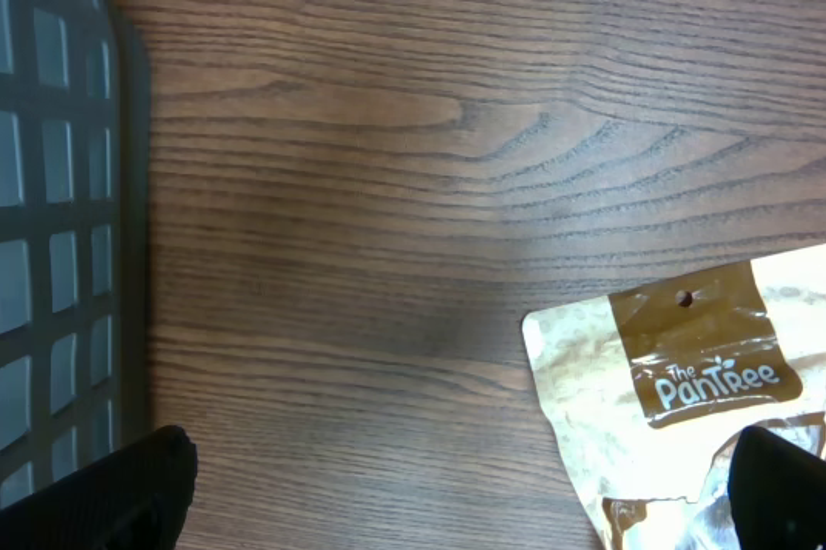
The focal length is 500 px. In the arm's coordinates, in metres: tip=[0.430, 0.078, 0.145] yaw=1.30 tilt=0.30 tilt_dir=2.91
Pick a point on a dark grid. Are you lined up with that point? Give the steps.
Dark grid: at (13, 93)
Going straight down, the gripper lands at: (457, 298)
Offset right in the picture ≈ -0.125 m
Offset up in the picture ≈ 0.075 m
Picture right, in the arm's axes = (cos(yaw), sin(yaw)) = (cos(1.30), sin(1.30)) = (0.267, 0.964)
Picture up, in the arm's axes = (-sin(yaw), cos(yaw)) = (-0.964, 0.267)
Move = offset right · picture right + offset up · picture up = -0.125 · (0.267, 0.964) + 0.075 · (-0.964, 0.267) = (-0.106, -0.100) m
New position = tip + move = (0.430, 0.078) + (-0.106, -0.100) = (0.324, -0.022) m
Distance to move = √((-0.106)² + (-0.100)²) = 0.146 m
Lined up (within 0.02 m)? 0.146 ≥ 0.02, so no
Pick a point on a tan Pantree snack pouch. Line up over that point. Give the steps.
Tan Pantree snack pouch: at (691, 356)
Going straight down, the gripper lands at: (457, 298)
Offset right in the picture ≈ 0.118 m
Offset up in the picture ≈ -0.028 m
Picture right, in the arm's axes = (cos(yaw), sin(yaw)) = (cos(1.30), sin(1.30)) = (0.267, 0.964)
Picture up, in the arm's axes = (-sin(yaw), cos(yaw)) = (-0.964, 0.267)
Move = offset right · picture right + offset up · picture up = 0.118 · (0.267, 0.964) + (-0.028) · (-0.964, 0.267) = (0.058, 0.106) m
New position = tip + move = (0.430, 0.078) + (0.058, 0.106) = (0.488, 0.184) m
Distance to move = √(0.058² + 0.106²) = 0.121 m
Lined up before moving (within 0.02 m)? 0.121 ≥ 0.02, so no
